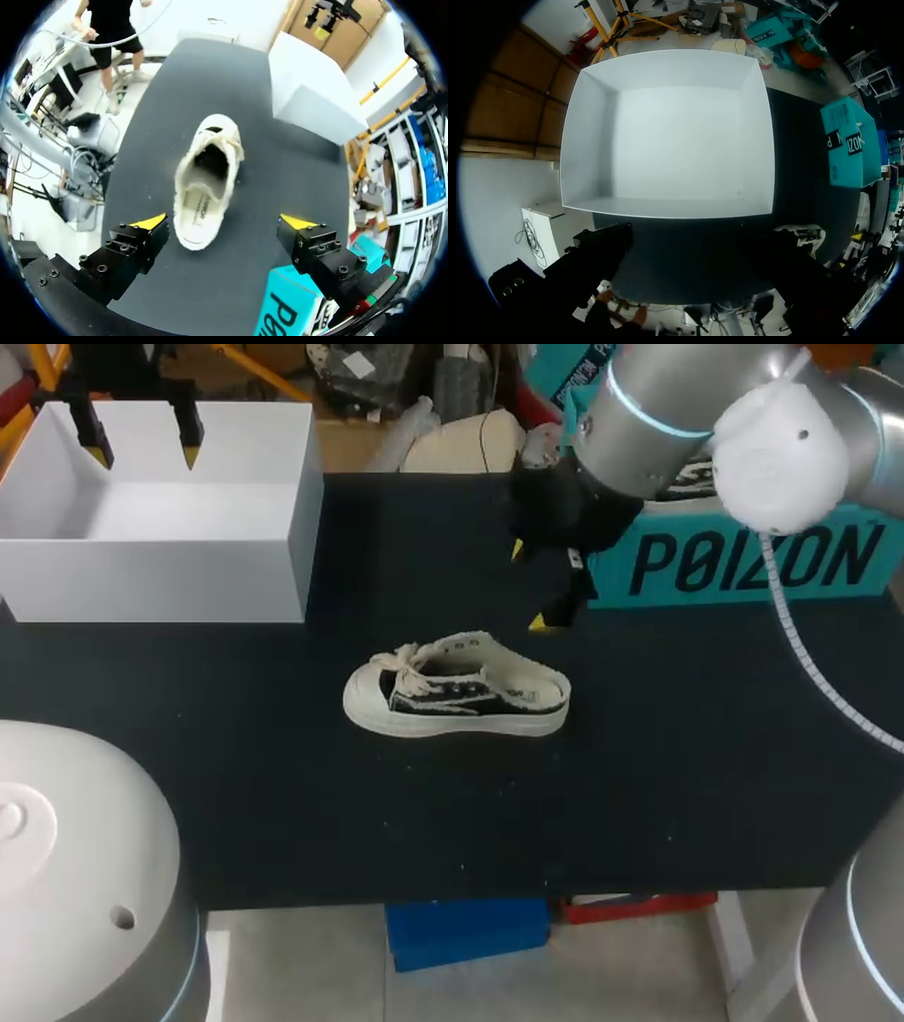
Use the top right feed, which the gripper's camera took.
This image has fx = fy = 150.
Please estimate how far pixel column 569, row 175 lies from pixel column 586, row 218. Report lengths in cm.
76.8 cm
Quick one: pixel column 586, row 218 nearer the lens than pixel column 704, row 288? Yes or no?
no
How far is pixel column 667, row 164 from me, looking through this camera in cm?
34.5 cm
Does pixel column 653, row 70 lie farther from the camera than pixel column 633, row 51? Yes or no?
no
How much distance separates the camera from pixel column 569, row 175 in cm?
22.9 cm
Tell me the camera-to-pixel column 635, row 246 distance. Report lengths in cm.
34.5 cm
